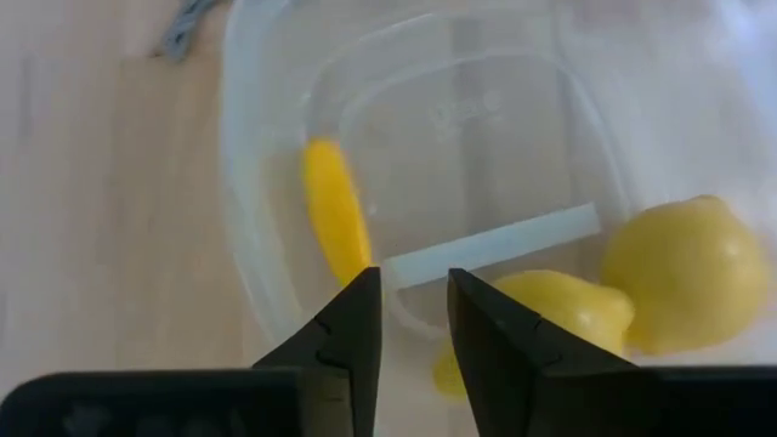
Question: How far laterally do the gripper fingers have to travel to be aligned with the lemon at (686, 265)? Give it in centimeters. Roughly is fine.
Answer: Right by 8cm

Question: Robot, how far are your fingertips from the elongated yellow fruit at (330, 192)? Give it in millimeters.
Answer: 46mm

